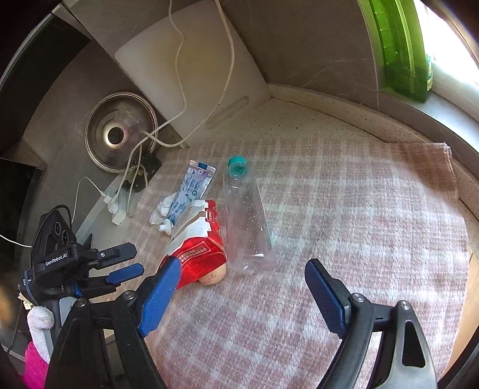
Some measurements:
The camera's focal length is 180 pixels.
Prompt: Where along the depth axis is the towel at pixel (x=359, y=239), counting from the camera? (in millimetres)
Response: 177 millimetres

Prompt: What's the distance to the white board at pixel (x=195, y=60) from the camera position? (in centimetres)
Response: 32.0 centimetres

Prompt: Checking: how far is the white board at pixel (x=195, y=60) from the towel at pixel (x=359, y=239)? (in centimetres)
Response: 47.6 centimetres

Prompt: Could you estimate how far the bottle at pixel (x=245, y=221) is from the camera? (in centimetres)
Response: 27.5 centimetres

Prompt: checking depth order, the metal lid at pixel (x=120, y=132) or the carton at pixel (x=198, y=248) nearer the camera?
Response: the carton

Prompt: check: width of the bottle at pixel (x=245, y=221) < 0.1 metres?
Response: yes

